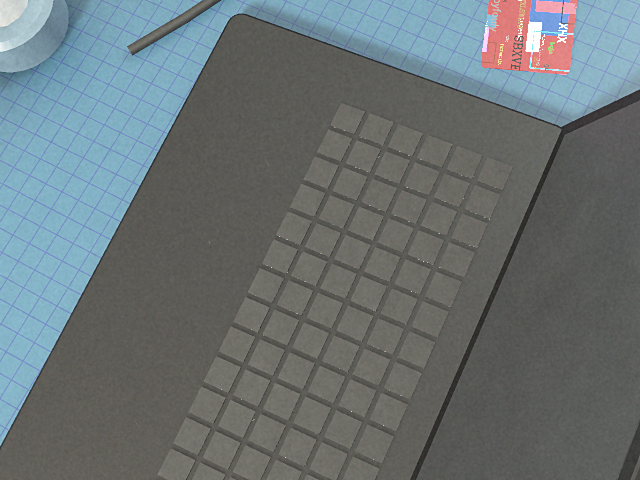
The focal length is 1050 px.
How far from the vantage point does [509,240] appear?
1.959ft

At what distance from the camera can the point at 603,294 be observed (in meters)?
0.461

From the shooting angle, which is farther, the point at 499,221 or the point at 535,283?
the point at 499,221

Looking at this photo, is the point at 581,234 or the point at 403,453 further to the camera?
the point at 403,453

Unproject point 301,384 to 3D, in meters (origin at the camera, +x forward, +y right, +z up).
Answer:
(0.586, -0.010, -0.081)

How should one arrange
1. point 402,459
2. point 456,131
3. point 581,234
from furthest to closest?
point 456,131, point 402,459, point 581,234

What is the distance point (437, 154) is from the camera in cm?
61.8

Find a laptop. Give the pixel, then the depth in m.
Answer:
(354, 288), 0.600 m

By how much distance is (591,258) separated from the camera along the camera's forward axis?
49.0cm

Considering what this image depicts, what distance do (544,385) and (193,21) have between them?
13.79 inches

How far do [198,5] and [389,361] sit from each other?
26.7 centimetres

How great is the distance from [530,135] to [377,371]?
0.166 metres

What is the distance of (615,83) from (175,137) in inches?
10.62

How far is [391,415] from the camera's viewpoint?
574 mm

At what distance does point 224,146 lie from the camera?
25.17 inches

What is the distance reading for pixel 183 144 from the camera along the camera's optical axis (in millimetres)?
643

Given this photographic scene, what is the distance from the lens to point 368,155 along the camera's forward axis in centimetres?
62.4

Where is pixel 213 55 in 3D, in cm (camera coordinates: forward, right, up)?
(66.0, -6.7, 11.6)
